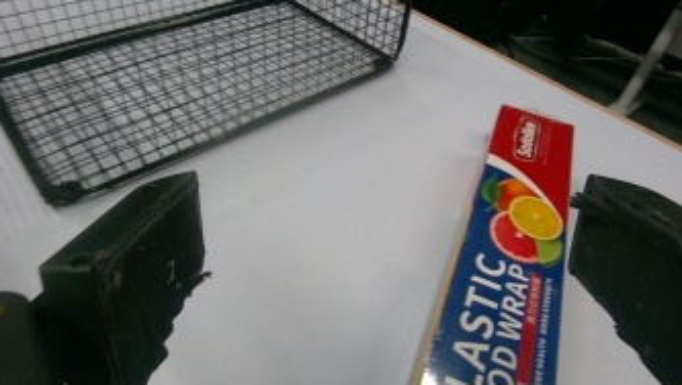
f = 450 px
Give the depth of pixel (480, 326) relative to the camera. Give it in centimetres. 19.5 cm
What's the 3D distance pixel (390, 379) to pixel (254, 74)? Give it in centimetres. 29.1 cm
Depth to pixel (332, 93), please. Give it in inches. 15.8 in
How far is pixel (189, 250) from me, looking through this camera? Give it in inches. 3.1 in
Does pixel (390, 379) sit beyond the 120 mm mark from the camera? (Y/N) Y
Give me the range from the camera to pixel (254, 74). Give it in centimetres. 40.9 cm
